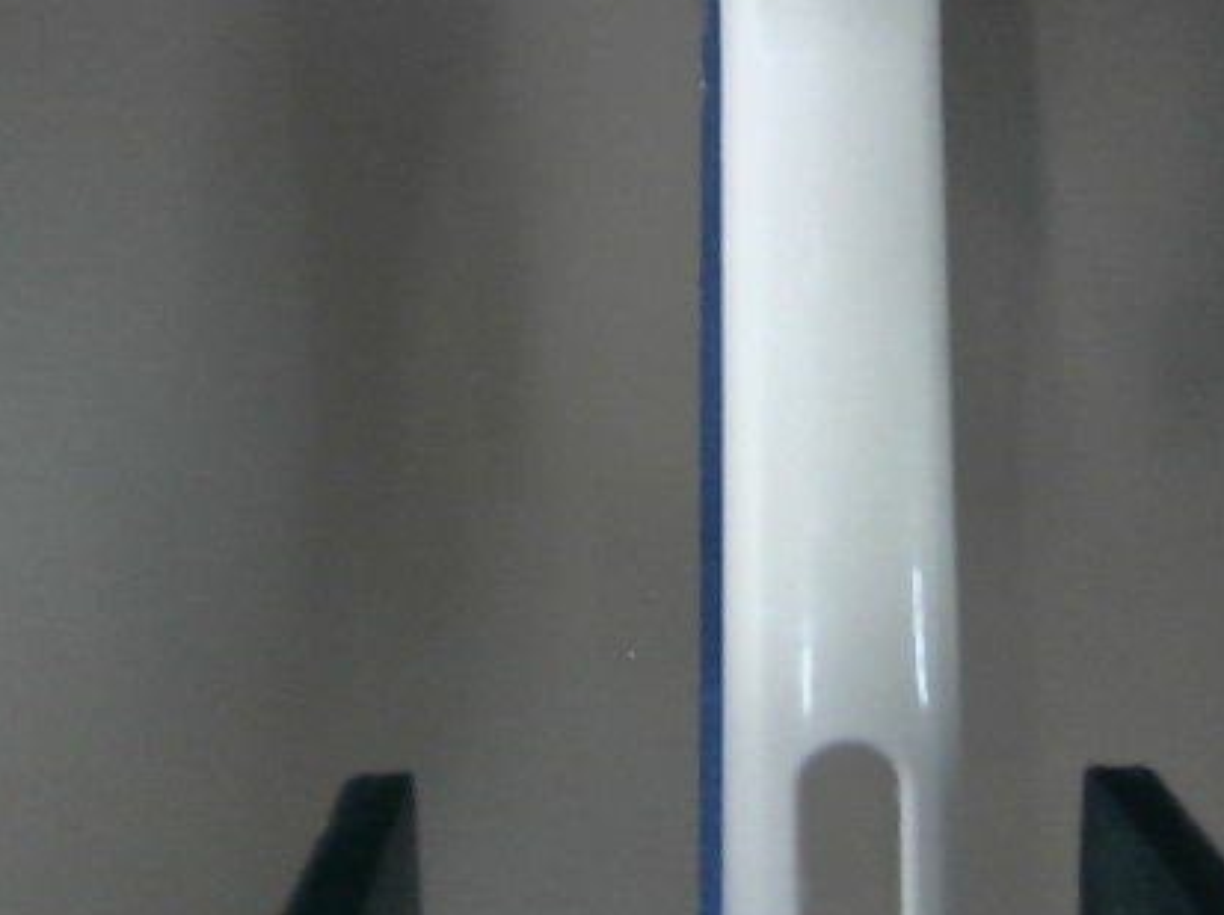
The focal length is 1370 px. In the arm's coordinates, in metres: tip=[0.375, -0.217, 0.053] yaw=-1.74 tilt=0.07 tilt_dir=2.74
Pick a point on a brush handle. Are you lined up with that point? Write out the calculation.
Brush handle: pixel (843, 359)
Spot straight below the gripper: (744, 796)
Offset right in the image ~ 0.012 m
Offset up in the image ~ 0.055 m
Image right, in the arm's axes = (cos(yaw), sin(yaw)) = (cos(-1.74), sin(-1.74)) = (-0.168, -0.986)
Image up, in the arm's axes = (-sin(yaw), cos(yaw)) = (0.986, -0.168)
Move = offset right * image right + offset up * image up = 0.012 * (-0.168, -0.986) + 0.055 * (0.986, -0.168) = (0.052, -0.021) m
Target = tip + move = (0.375, -0.217) + (0.052, -0.021) = (0.427, -0.238) m
Length of the move = sqrt(0.052**2 + (-0.021)**2) = 0.056 m
Lined up (within 0.02 m)? 0.056 >= 0.02, so no
